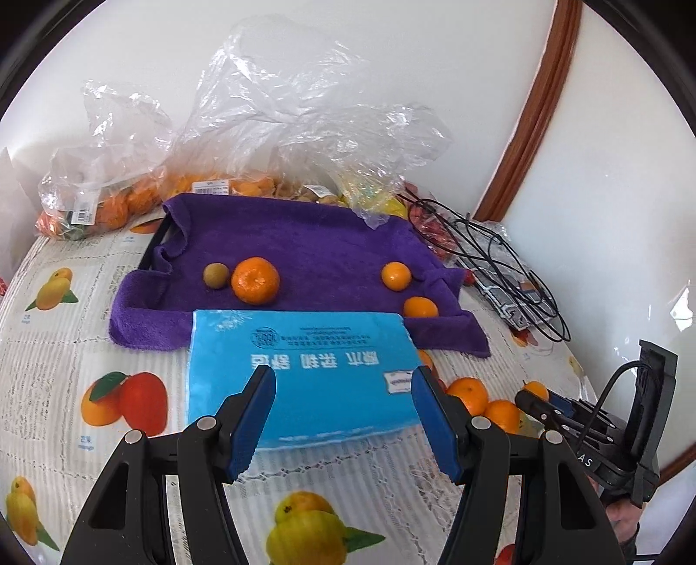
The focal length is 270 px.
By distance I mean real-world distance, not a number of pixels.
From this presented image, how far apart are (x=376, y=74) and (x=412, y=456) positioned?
54.4 cm

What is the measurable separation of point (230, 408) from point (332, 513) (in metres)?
0.12

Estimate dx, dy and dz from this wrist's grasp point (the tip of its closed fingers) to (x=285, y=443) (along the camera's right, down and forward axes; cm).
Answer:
(-3.2, 4.5, 0.3)

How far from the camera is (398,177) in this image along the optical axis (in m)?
0.27

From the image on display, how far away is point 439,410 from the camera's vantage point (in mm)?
82

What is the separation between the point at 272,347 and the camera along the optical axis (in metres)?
0.15

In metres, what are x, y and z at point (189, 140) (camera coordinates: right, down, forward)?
(-0.150, -0.158, 0.194)

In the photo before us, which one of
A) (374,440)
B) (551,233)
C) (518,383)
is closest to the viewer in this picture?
(374,440)

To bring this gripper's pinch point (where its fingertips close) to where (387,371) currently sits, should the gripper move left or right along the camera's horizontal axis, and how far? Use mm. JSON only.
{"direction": "right", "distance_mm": 28}

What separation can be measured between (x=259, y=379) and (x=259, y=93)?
207 mm

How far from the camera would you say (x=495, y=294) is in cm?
36.6

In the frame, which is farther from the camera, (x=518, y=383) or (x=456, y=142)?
(x=456, y=142)

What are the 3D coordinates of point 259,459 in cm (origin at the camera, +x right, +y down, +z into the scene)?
(-5.7, 10.7, 15.3)

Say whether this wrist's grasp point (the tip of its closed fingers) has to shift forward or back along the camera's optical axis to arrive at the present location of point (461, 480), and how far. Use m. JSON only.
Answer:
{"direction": "back", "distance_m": 0.071}

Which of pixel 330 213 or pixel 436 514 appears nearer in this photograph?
pixel 436 514

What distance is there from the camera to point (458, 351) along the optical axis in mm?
282

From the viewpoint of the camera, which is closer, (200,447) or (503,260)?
(200,447)

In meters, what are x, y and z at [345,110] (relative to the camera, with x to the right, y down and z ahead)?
(0.002, -0.215, 0.244)

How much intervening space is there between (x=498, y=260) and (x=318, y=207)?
349mm

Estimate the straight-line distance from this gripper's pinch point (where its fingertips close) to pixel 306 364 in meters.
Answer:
0.03

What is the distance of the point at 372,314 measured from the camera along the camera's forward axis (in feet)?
0.65

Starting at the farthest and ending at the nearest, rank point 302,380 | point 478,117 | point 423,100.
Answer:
1. point 478,117
2. point 423,100
3. point 302,380

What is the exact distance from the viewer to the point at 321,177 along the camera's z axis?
1.224 ft

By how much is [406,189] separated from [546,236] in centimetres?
37.6

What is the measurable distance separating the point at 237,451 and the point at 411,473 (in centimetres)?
16.1

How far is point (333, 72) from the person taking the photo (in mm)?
250

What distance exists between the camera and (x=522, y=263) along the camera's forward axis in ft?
1.60
